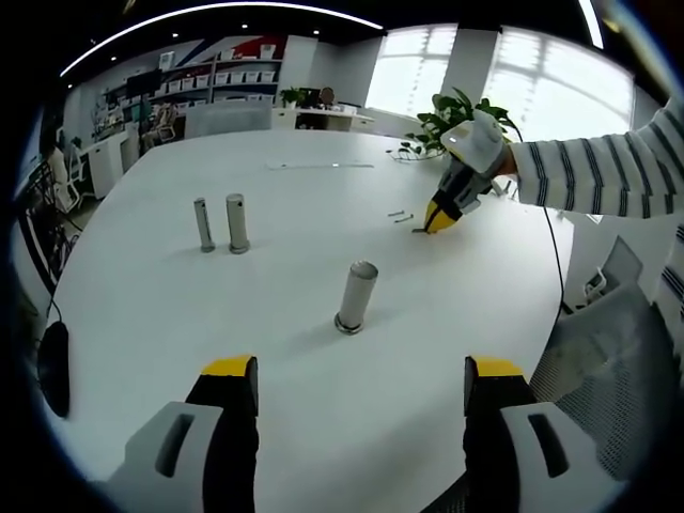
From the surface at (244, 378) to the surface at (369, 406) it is 4.0 inches.
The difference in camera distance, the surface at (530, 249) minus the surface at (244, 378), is 14.1 inches.
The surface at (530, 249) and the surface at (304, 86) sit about 211.5 inches from each other.
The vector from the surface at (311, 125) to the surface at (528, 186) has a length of 159.3 inches.
